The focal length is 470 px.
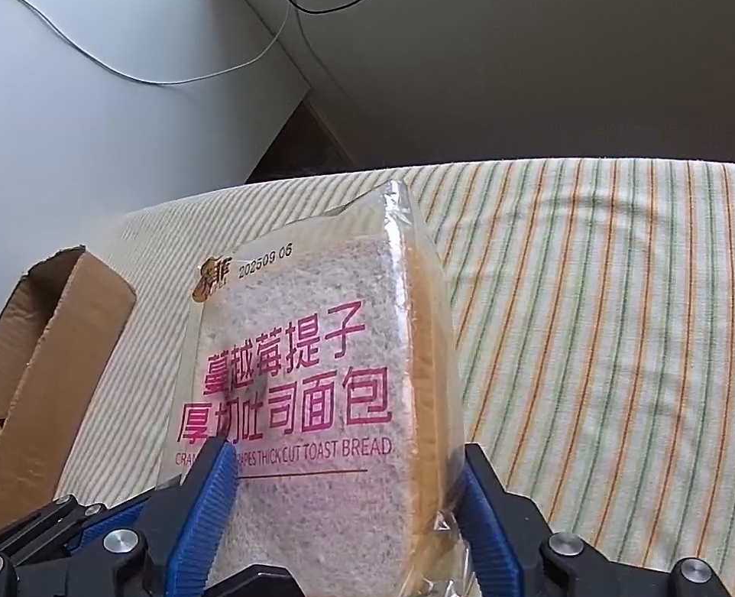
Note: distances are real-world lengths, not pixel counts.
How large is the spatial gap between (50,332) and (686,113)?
2.284ft

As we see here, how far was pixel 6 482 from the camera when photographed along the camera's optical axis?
0.735ft

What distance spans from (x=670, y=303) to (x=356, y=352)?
12.7 cm

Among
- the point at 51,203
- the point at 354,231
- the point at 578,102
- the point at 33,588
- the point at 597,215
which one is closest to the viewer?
the point at 33,588

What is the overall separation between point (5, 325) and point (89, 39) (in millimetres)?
340

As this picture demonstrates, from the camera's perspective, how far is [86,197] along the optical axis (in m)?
0.45

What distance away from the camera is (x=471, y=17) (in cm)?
49.9

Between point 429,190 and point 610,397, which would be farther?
point 429,190

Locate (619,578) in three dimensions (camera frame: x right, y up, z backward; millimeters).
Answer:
(48, -51, -67)

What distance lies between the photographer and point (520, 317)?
0.18 meters

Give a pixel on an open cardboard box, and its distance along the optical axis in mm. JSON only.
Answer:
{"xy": [29, 399], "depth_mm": 250}

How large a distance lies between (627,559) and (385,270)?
0.379 ft

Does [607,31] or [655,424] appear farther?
[607,31]

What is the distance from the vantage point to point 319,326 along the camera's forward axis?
0.11 m

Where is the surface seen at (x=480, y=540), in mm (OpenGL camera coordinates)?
(24, -48, -85)

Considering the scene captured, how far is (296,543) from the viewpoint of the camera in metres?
0.10

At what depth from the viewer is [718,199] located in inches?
6.32

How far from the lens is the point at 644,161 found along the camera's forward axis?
0.626ft
